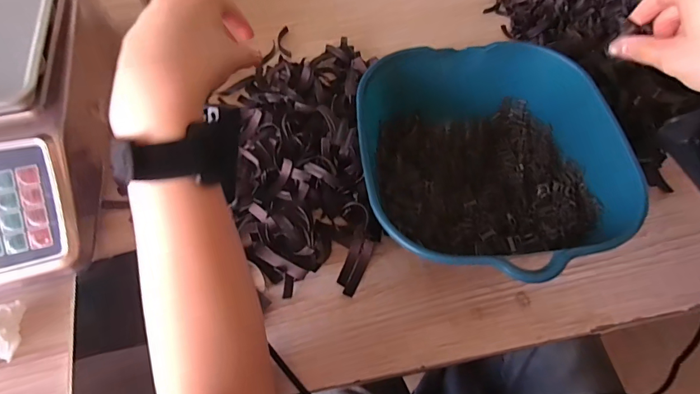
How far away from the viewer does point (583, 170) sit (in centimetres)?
36.8

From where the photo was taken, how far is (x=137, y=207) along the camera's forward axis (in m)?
0.230

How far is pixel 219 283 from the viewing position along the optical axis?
24.5 cm

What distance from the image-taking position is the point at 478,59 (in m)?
0.396

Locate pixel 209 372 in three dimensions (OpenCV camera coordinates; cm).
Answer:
(-8.2, 10.1, 24.2)

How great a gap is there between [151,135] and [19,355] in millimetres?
262

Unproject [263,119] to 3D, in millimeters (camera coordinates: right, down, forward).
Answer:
(-89, -80, 418)

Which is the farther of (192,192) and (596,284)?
(596,284)

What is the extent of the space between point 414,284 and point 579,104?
0.725 feet

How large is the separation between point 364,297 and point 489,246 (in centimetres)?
11.2

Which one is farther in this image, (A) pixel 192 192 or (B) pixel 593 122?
(B) pixel 593 122

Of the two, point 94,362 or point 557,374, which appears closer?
point 94,362

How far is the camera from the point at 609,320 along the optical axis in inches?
13.83

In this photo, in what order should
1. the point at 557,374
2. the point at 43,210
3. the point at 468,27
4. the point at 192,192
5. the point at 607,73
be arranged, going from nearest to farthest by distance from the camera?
1. the point at 192,192
2. the point at 43,210
3. the point at 607,73
4. the point at 557,374
5. the point at 468,27

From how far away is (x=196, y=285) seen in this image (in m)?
0.235

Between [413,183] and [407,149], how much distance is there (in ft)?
0.193

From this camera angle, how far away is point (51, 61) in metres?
0.365

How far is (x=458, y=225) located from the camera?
12.68 inches

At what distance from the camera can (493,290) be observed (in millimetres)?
363

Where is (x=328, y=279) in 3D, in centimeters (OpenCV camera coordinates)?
(-1.9, 7.2, 36.5)

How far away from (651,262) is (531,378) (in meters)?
0.214

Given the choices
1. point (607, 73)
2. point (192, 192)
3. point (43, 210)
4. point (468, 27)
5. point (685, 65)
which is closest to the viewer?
point (192, 192)

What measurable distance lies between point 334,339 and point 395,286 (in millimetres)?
68
